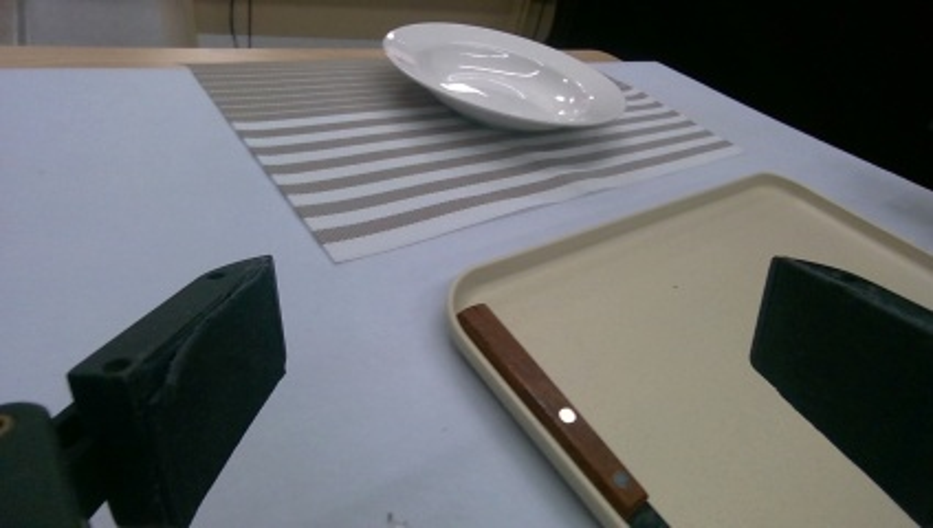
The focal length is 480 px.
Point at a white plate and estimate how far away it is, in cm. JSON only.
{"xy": [513, 82], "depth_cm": 46.0}
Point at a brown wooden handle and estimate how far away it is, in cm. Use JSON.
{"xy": [496, 344], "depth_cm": 19.3}
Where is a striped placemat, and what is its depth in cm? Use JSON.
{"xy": [390, 170], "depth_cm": 30.8}
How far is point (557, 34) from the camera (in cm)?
155.1
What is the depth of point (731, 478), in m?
0.19
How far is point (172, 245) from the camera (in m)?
0.22
